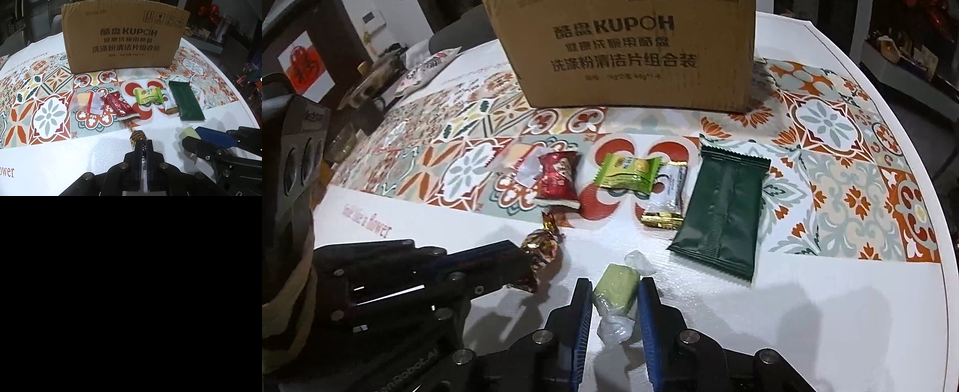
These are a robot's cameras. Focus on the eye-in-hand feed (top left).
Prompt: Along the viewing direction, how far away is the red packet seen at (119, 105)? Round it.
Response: 0.16 meters from the camera.

